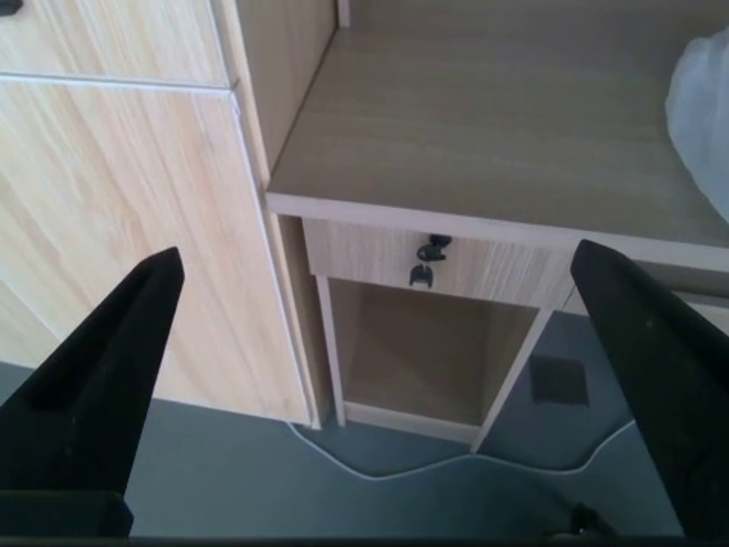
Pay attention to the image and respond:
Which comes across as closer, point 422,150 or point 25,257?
point 422,150

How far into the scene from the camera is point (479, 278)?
0.551 meters

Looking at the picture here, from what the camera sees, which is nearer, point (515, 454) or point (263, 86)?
point (263, 86)

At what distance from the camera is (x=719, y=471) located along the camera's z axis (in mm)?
86

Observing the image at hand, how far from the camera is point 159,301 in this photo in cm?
11.4

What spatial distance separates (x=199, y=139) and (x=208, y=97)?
0.165 feet

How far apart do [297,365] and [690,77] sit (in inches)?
23.94

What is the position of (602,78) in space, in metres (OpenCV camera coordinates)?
(0.279, -0.230, 0.609)

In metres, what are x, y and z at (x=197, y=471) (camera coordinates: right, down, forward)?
(-0.352, 0.417, 1.015)

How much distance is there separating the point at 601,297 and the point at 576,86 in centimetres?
55.9

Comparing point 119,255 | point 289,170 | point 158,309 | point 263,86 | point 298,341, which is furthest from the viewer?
point 298,341

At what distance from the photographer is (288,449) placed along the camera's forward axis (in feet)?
3.449

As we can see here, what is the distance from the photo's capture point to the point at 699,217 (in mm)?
468

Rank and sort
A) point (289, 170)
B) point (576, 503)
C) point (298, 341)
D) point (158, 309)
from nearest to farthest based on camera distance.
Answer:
point (158, 309)
point (289, 170)
point (298, 341)
point (576, 503)

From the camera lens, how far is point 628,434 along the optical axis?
1082 mm

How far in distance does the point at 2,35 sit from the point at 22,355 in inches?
32.69

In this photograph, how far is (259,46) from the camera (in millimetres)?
415

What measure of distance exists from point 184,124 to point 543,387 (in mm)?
955

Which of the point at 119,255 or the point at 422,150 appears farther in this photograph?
the point at 119,255

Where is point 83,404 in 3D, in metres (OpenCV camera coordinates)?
(-0.049, 0.023, 0.082)

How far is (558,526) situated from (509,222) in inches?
30.49

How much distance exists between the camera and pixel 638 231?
0.457 metres

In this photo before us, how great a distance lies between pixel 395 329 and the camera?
1073 millimetres
